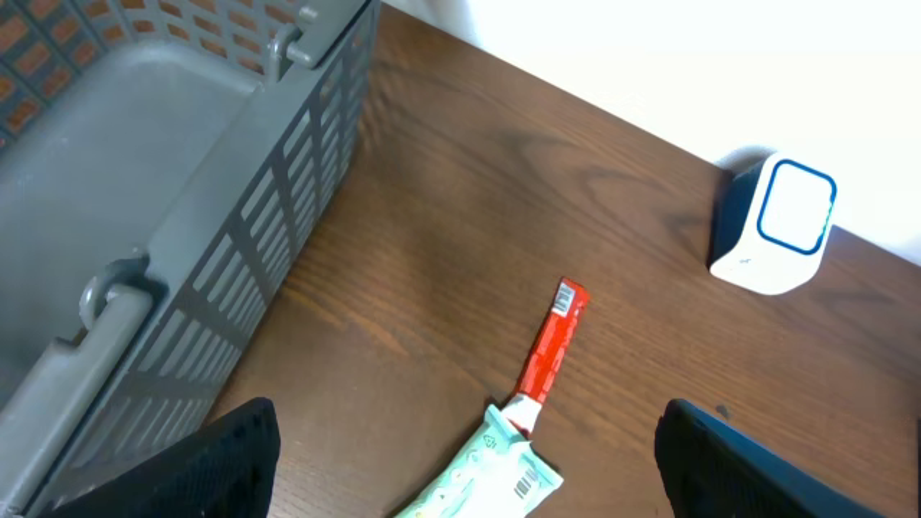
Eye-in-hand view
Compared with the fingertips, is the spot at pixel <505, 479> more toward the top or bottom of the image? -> bottom
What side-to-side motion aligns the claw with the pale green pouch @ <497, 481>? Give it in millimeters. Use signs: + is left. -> -27
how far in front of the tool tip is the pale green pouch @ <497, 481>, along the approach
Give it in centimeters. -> 18
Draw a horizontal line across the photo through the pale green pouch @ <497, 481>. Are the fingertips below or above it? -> above
